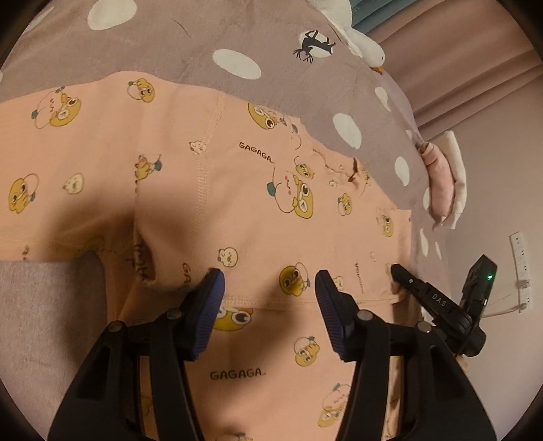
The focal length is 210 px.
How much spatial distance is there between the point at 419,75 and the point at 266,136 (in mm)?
1235

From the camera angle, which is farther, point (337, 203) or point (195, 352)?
point (337, 203)

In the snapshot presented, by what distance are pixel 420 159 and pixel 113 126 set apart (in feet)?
1.88

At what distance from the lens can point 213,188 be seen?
0.12 metres

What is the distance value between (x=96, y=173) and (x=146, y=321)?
0.276ft

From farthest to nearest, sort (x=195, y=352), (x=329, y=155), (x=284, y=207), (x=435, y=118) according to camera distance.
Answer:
(x=435, y=118), (x=329, y=155), (x=284, y=207), (x=195, y=352)

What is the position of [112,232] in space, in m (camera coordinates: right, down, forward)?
(-0.085, 0.006, 0.089)

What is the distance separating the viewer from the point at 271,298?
4.98 inches

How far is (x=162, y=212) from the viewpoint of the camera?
0.339 ft

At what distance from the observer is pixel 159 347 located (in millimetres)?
58

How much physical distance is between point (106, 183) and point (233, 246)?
84mm

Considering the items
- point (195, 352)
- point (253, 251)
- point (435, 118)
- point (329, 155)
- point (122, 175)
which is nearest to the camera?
point (195, 352)

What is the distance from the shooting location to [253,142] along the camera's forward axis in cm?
16.0

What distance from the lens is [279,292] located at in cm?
13.1

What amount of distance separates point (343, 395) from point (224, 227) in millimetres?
182

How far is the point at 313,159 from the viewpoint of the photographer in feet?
0.68

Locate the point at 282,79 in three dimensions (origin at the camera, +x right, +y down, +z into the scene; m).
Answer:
(0.014, -0.175, 0.217)

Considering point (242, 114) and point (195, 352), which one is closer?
point (195, 352)

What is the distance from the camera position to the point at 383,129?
31.6cm

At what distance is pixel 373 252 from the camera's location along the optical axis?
222mm

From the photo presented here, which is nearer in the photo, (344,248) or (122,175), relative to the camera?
(122,175)

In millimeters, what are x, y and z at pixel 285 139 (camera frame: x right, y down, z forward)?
(13, -77, 189)

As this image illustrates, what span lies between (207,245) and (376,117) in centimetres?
35.2
